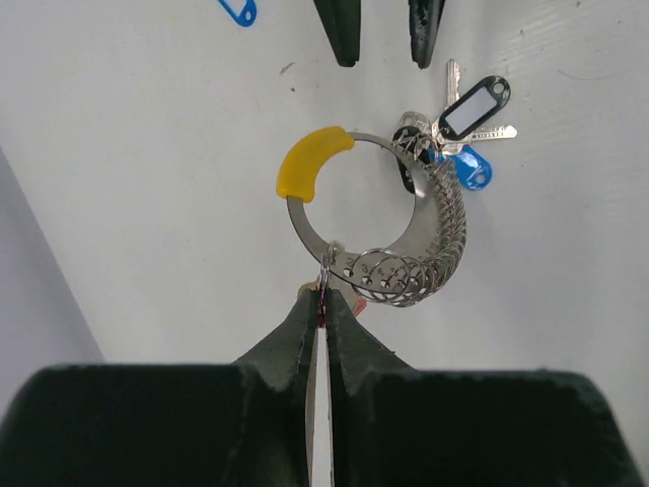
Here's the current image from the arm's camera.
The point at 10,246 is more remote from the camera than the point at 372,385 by 20 in.
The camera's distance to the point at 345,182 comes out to 13 in.
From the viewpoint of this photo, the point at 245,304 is 17 in away.
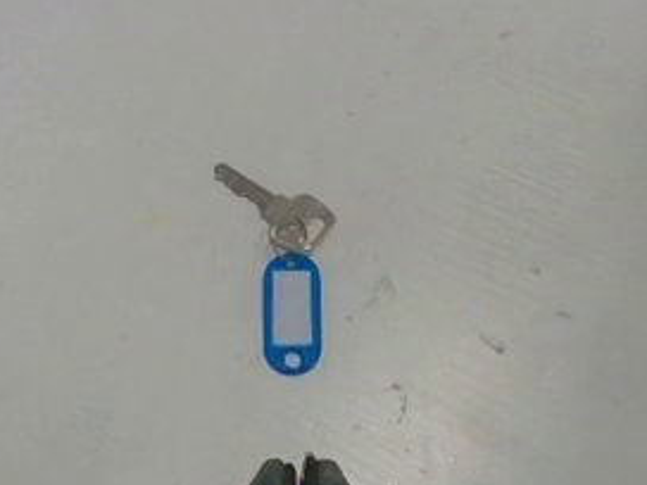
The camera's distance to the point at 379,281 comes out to 14 in.
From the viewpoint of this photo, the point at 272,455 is 13 in away.
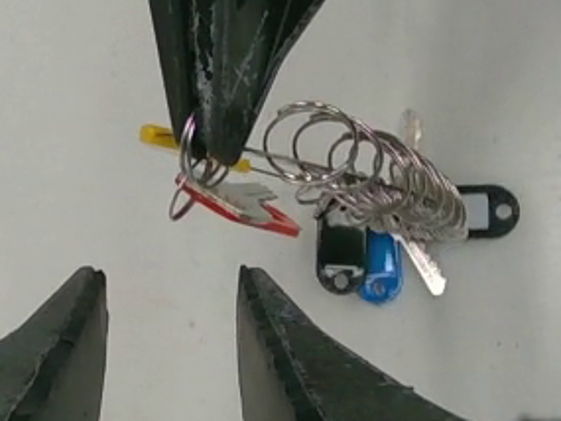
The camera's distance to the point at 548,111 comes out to 13 in.
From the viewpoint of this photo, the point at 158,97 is 16 in away.
